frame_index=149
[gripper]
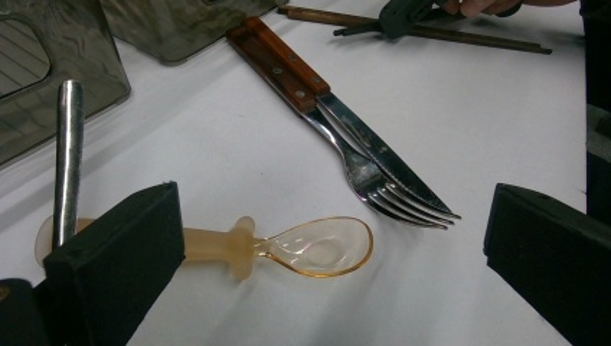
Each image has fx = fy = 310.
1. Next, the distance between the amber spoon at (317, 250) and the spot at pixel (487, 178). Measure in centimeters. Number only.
11.8
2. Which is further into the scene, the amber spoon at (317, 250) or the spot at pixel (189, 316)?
amber spoon at (317, 250)
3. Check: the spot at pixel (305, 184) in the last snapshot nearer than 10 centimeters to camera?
No
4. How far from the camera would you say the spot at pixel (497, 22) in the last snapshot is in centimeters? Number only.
32.2
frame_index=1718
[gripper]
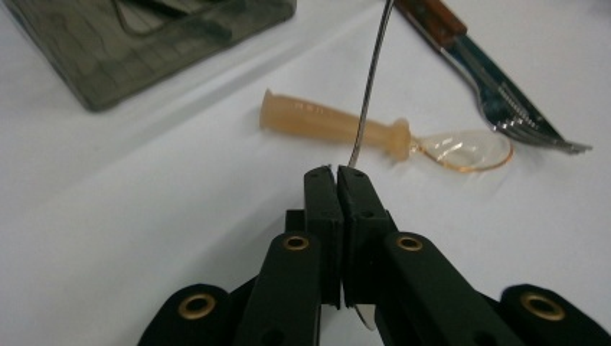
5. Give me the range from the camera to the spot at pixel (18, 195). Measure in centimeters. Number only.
14.0
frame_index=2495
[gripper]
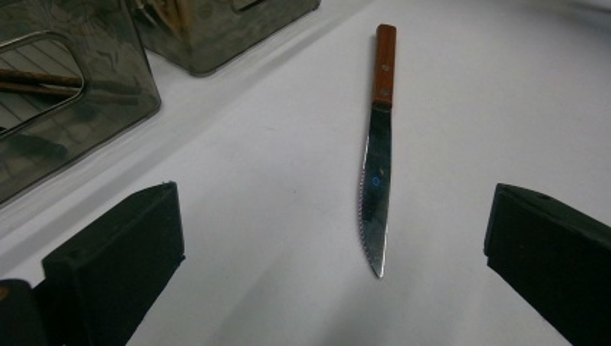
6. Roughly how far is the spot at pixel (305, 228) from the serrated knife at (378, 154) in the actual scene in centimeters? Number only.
6.1
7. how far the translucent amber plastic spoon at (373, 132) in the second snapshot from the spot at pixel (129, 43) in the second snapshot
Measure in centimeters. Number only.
16.0
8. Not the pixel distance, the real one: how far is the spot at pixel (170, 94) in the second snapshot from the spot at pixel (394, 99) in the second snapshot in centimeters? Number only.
13.3
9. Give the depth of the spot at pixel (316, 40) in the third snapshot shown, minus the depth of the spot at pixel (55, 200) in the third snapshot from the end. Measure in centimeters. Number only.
12.8
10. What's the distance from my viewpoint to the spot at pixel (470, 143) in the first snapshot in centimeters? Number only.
20.4
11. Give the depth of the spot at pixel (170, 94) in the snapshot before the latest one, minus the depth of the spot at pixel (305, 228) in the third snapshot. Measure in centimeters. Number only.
3.0
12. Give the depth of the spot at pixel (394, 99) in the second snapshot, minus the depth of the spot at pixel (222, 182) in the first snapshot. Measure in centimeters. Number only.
3.2
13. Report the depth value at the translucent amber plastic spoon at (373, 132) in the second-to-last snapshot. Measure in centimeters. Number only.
16.4
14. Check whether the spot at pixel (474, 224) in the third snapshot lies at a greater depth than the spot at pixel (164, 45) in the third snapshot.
No
